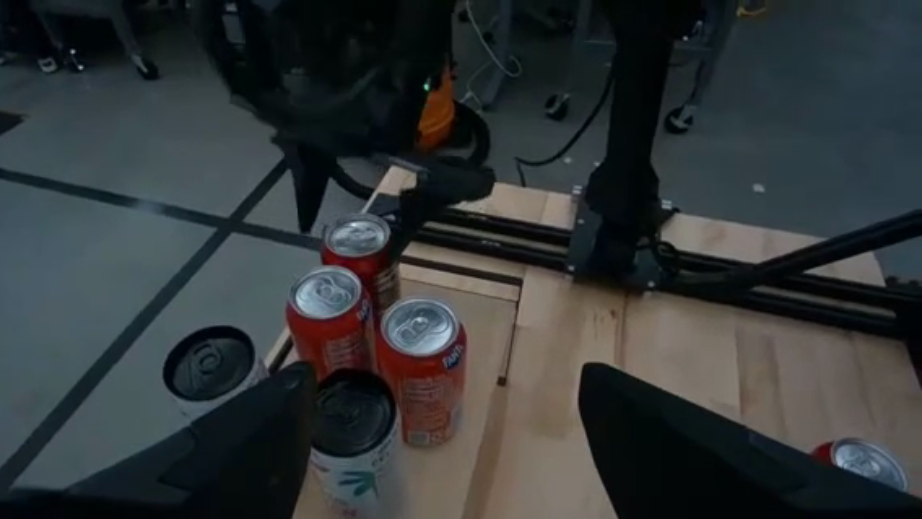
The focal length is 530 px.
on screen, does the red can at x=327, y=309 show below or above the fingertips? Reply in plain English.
The red can at x=327, y=309 appears above the fingertips in the image.
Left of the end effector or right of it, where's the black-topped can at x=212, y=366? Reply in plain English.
My answer: left.
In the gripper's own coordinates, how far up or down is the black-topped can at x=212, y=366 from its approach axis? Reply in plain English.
Go 8.7cm down.
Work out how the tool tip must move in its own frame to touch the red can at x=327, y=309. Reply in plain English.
Move the gripper 6.4cm left, 7.6cm down and 24.2cm forward.
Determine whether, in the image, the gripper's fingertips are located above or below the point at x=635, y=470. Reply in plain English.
The gripper's fingertips appear above the point at x=635, y=470 in the image.
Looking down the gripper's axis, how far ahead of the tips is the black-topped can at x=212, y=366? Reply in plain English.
Close to 17.8cm.
